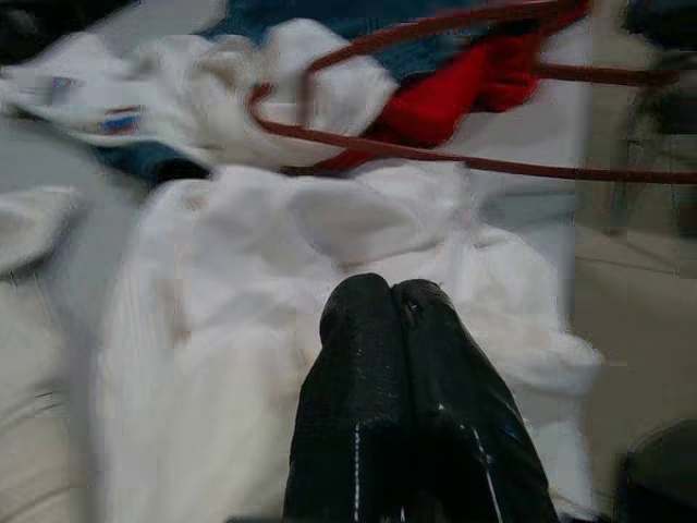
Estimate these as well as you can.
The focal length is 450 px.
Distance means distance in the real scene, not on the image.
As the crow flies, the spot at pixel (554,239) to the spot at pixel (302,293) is 15.5 cm.
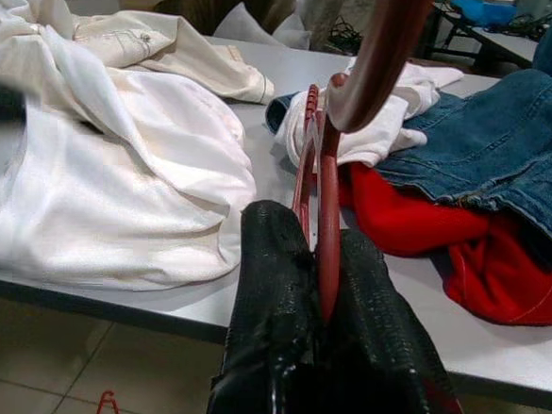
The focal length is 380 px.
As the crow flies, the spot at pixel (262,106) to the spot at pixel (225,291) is 32.3 cm.
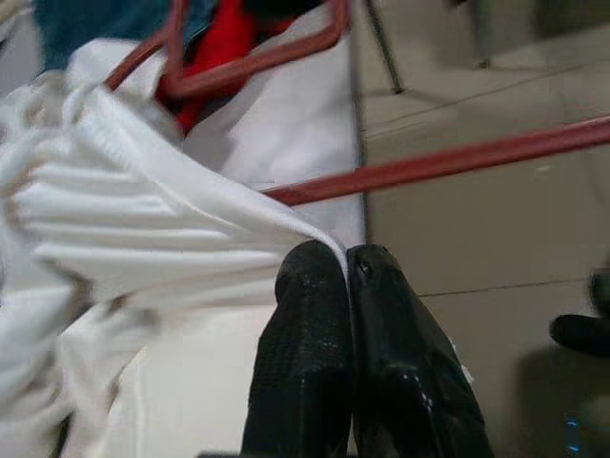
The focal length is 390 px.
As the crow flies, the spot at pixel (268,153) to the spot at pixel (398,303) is 21.6 cm.
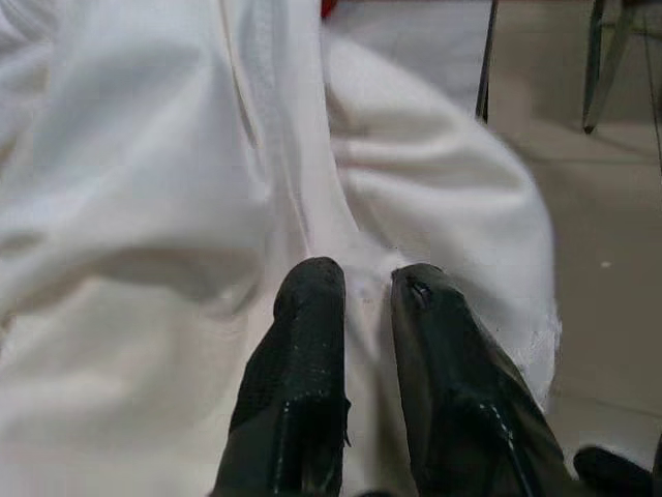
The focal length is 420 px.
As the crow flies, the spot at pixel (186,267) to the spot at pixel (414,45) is 16.6 cm.
